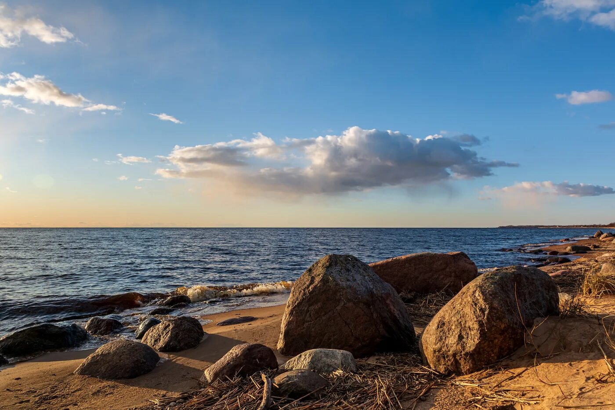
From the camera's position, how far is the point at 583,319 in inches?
167

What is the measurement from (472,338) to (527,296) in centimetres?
103

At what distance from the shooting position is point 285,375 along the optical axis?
13.4 ft

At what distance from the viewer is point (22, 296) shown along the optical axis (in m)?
14.5

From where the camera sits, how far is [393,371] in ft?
14.4

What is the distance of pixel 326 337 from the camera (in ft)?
18.8

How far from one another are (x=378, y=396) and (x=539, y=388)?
1.57 m

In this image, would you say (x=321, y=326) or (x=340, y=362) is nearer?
(x=340, y=362)

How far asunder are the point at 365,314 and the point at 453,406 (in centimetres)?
227

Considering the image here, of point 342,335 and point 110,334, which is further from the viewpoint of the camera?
point 110,334

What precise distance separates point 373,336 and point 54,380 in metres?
5.72

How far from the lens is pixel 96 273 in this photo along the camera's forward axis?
21281 mm

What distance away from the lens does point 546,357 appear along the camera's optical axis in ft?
12.2

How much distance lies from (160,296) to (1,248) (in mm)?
46078

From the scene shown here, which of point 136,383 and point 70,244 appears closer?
point 136,383

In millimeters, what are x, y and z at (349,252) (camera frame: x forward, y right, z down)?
(38156, 4668, 5285)

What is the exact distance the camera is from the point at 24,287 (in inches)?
659

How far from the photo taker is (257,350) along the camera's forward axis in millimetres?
5027

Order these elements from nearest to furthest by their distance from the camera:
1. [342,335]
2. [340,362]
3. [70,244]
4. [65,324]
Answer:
[340,362]
[342,335]
[65,324]
[70,244]

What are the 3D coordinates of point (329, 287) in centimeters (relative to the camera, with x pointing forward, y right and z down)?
(581, 38, 141)

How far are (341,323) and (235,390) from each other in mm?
2120

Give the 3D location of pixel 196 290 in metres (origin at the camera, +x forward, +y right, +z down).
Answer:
(14.76, -4.82, 3.71)

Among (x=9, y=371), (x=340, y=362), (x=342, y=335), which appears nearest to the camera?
(x=340, y=362)
